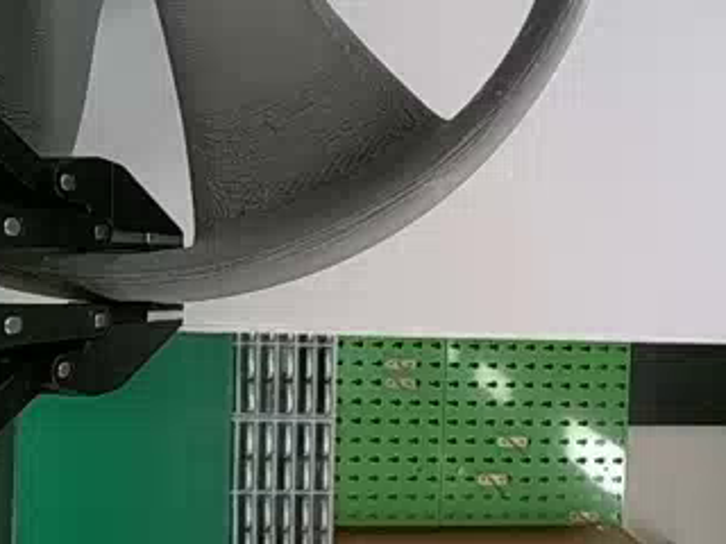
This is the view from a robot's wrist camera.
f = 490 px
Which is closer: the spot at pixel (237, 459), the spot at pixel (466, 425)?
the spot at pixel (237, 459)
Between the spot at pixel (527, 490) and the spot at pixel (237, 459), what's the distance? No need to be exact. Don't use digits.
seventy-three centimetres
Can you tell me whether the spot at pixel (654, 159) or the spot at pixel (325, 37) is closer to the camera?
the spot at pixel (325, 37)
Would the spot at pixel (153, 495) be more than 80 centimetres from the camera in this shot? Return a boolean.
true
how far is it the spot at pixel (466, 425) to the spot at pixel (547, 499)
No need to be exact. Don't use digits.
twenty-nine centimetres
How far off is the spot at pixel (527, 490) from whoever took this picture? No need to be exact. Don't use digits.
one hundred twenty-three centimetres
Determine the distance from the spot at pixel (325, 37) to the spot at pixel (153, 495). No need to be exact. Don't use digits.
one hundred fifteen centimetres
